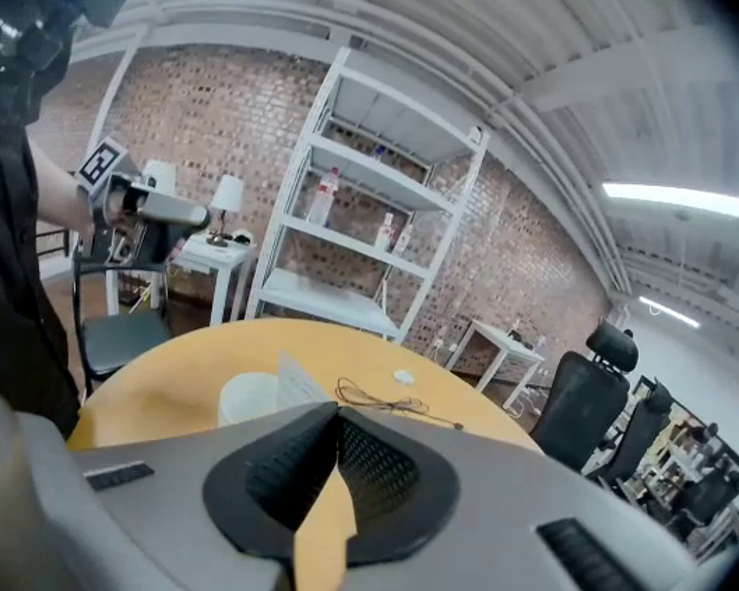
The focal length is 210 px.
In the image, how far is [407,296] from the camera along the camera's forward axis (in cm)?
196.6

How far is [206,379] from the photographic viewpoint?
0.27m

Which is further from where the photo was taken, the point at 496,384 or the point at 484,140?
the point at 496,384

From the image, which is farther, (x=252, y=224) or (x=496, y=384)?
(x=496, y=384)

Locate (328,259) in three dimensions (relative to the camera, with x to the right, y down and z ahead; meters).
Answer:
(-0.327, -0.298, 1.684)

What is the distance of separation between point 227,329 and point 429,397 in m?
0.53

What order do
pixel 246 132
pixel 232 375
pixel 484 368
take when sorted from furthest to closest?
pixel 484 368, pixel 246 132, pixel 232 375

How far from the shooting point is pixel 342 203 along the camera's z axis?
1.57 m

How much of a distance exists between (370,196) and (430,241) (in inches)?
26.35

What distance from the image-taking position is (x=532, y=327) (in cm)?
253.7

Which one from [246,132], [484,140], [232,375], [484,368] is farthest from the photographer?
[484,368]

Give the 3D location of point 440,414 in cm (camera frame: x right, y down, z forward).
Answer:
(17.5, 28.0, 45.8)

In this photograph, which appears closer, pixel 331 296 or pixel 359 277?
pixel 331 296

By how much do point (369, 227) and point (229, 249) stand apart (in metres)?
1.06

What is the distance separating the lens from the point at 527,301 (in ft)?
7.74

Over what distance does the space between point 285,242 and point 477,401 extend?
62.19 inches

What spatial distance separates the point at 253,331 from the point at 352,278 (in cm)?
134.7

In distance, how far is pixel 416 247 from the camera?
184.9cm

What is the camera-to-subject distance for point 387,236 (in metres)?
1.15

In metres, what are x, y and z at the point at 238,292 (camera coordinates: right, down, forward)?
(-0.932, -0.025, 1.333)

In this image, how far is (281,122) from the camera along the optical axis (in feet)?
4.16

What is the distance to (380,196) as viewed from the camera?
1565mm

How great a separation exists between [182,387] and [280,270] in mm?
1395
